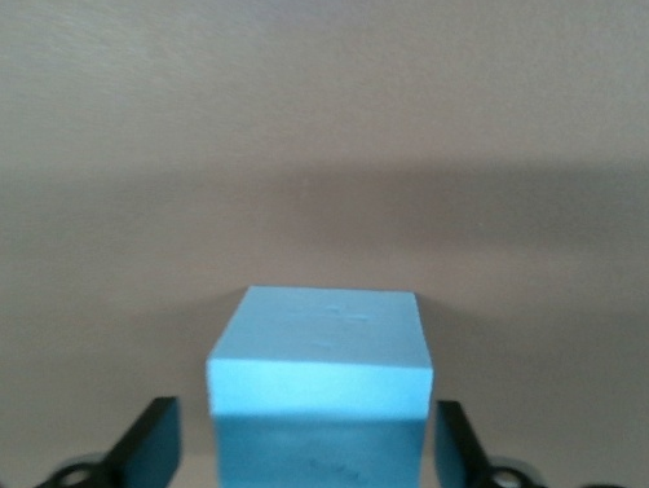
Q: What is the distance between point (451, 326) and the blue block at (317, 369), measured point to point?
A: about 7.4 centimeters
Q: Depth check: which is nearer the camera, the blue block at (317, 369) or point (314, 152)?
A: the blue block at (317, 369)
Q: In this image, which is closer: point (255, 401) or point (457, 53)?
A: point (255, 401)
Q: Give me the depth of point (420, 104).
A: about 17.0 centimeters
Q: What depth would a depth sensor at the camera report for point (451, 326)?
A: about 19.0 centimeters
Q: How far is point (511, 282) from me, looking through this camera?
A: about 18.4 centimeters
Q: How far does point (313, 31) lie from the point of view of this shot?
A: about 16.7 centimeters
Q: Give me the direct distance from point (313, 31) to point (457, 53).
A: about 4.9 centimeters
